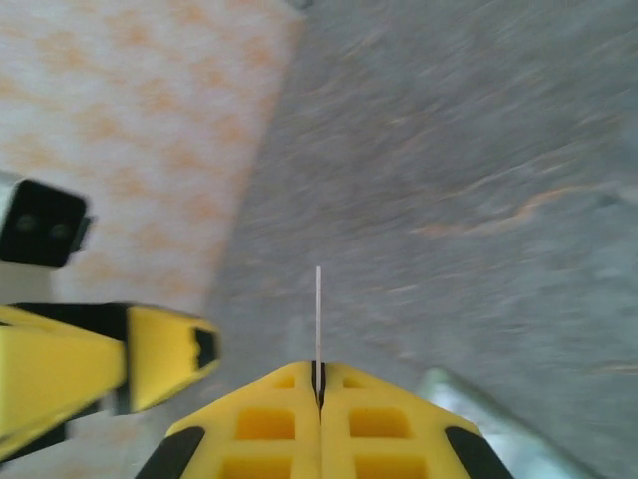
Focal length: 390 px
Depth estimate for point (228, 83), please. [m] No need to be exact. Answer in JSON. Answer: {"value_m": 0.64}
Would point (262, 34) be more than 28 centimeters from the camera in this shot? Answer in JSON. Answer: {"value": true}
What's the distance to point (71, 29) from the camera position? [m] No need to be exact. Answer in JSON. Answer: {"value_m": 0.52}
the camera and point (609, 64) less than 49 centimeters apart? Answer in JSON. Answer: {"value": true}
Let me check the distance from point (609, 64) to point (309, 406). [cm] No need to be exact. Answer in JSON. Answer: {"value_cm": 29}
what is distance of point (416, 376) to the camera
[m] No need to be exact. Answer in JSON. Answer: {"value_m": 0.29}
